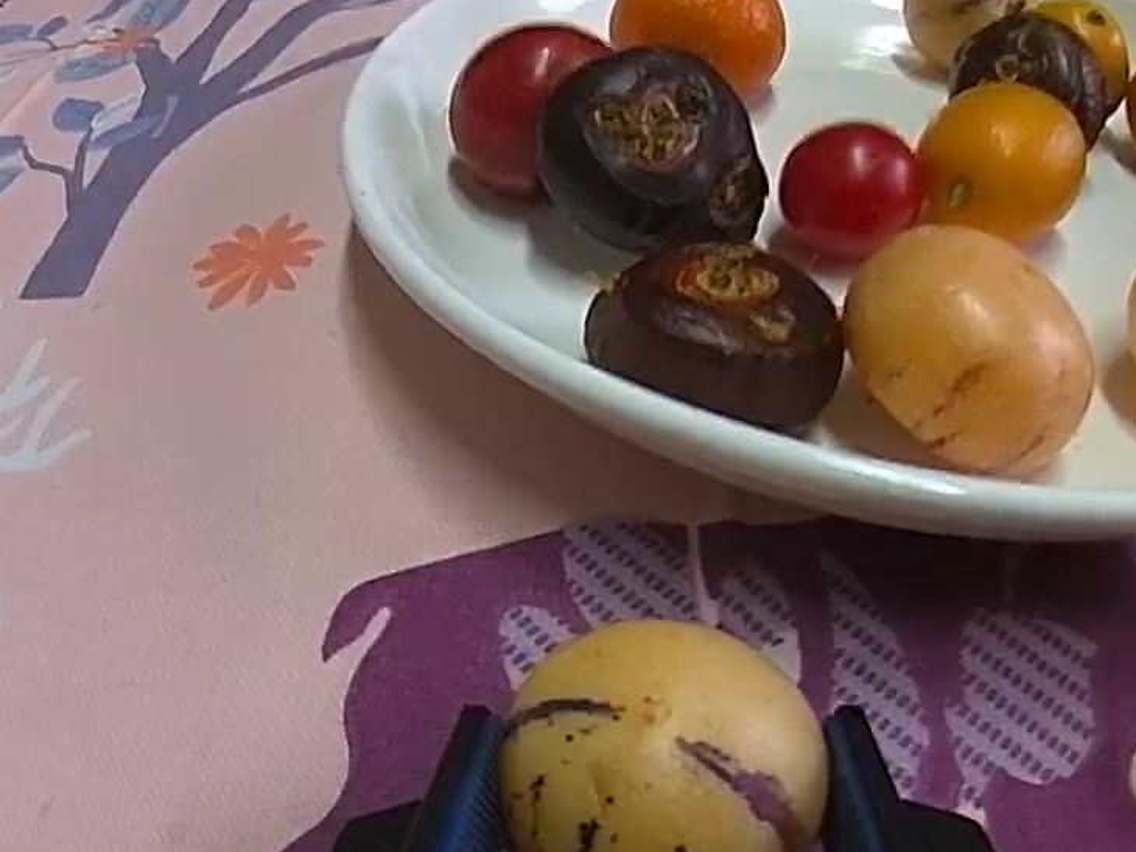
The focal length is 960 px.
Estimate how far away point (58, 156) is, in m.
0.255
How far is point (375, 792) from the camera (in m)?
0.130
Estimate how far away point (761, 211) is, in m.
0.186
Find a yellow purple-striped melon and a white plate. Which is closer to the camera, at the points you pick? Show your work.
Yellow purple-striped melon: pixel (659, 799), depth ≈ 9.9 cm
White plate: pixel (425, 254), depth ≈ 15.6 cm
Depths: 9.9 < 15.6
Closer: yellow purple-striped melon
